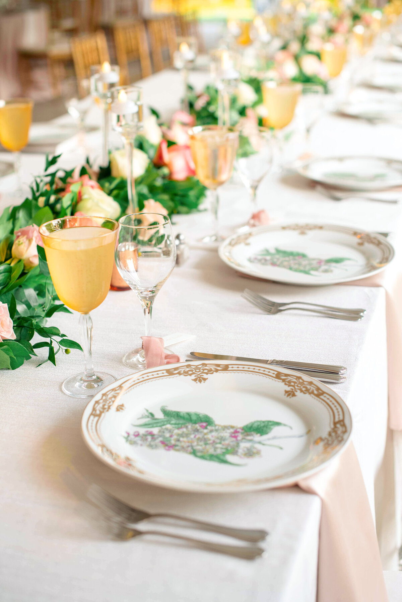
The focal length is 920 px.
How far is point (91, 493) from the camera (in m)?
0.858
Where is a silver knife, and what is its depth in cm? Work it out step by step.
Location: (278, 363)
Edge pixels: (190, 353), (345, 370)
Size in pixels = √((345 − 190)² + (370 − 353)²) = 156 px
Physical size ≈ 18.0 cm
Distance = focal length × physical size / size in pixels = 920 × 18.0 / 156 = 106.2 cm
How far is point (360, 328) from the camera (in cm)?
116.2
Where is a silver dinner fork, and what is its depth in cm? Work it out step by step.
Location: (142, 515)
Edge pixels: (86, 495), (263, 538)
Size in pixels = √((263 − 86)² + (538 − 495)²) = 182 px
Physical size ≈ 16.6 cm
Distance = focal length × physical size / size in pixels = 920 × 16.6 / 182 = 83.9 cm
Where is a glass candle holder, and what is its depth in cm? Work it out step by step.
Location: (128, 129)
Edge pixels: (125, 85), (132, 212)
Size in pixels = √((132 − 125)² + (212 − 85)²) = 127 px
Physical size ≈ 19.0 cm
Distance = focal length × physical size / size in pixels = 920 × 19.0 / 127 = 137.6 cm
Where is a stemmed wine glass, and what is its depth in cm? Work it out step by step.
Location: (80, 281)
Edge pixels: (77, 216), (88, 396)
Size in pixels = √((88 − 77)² + (396 − 216)²) = 180 px
Physical size ≈ 19.7 cm
Distance = focal length × physical size / size in pixels = 920 × 19.7 / 180 = 100.7 cm
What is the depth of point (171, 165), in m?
1.643
